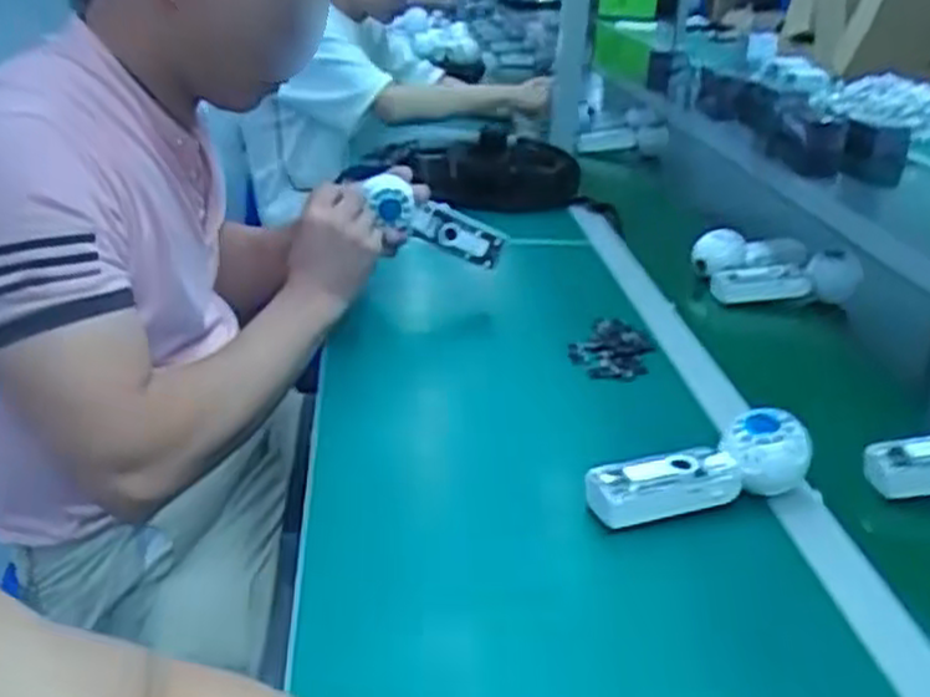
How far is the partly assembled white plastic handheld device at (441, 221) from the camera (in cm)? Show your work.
Endpoints: (360, 183), (497, 260)
True size ≈ 17.9 cm
Size in the image = √((497 - 360)² + (260 - 183)²) = 157 px
Focal length ≈ 920 px
Distance from the camera = focal length × true size / size in the image = 920 × 17.9 / 157 = 104.9 cm
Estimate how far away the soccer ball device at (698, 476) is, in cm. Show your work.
Endpoints: (585, 493), (812, 442)
True size ≈ 17.6 cm
Size in the image = √((812 - 585)² + (493 - 442)²) = 233 px
Distance from the camera = focal length × true size / size in the image = 920 × 17.6 / 233 = 69.5 cm
